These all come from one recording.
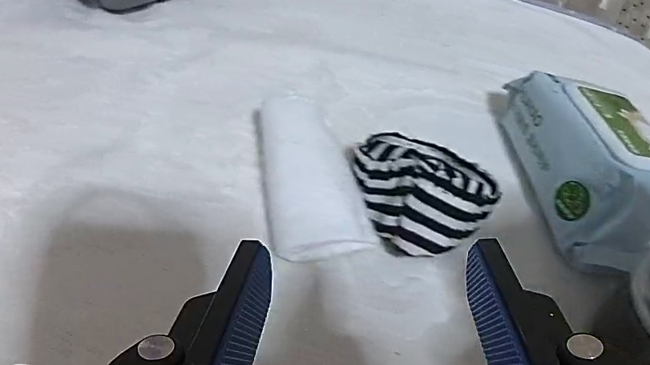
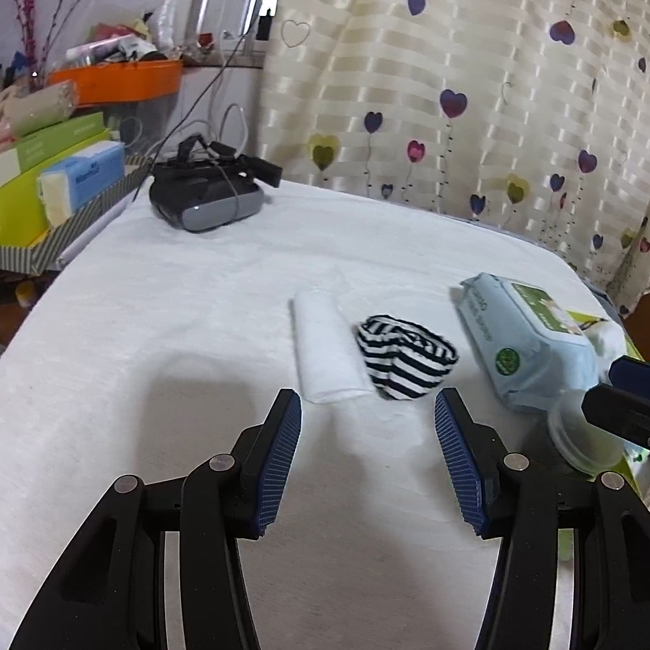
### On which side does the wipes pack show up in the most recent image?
Right.

